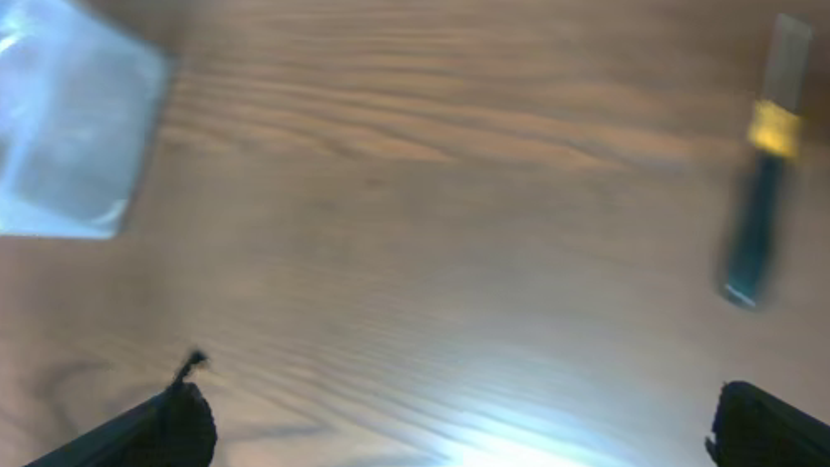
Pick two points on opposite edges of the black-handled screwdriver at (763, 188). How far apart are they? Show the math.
Real size ≈ 14.9 cm
Endpoints: (742, 304), (795, 20)
Size in pixels = √((795 - 742)² + (304 - 20)²) = 289 px
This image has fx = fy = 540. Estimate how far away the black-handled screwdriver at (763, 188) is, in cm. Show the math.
Depth = focal length × real size / size in pixels = 540 × 14.9 / 289 = 27.8 cm
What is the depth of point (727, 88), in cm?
28.3
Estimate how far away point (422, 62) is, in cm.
35.9
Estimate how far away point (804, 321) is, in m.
0.255
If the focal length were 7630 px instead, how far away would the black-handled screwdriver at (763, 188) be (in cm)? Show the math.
Depth = focal length × real size / size in pixels = 7630 × 14.9 / 289 = 393.4 cm
